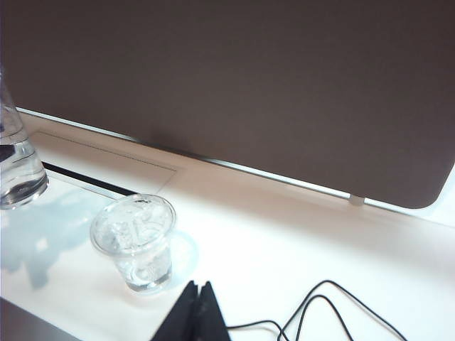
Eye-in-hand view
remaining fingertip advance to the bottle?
About 24.3 centimetres, forward only.

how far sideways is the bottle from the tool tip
Roughly 23.3 centimetres to the left for the bottle.

